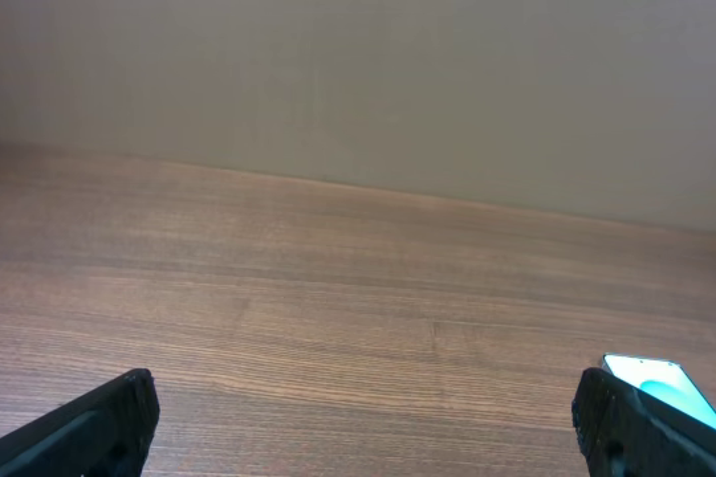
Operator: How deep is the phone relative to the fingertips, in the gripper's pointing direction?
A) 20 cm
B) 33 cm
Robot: A)
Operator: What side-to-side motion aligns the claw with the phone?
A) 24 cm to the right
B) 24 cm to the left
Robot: A)
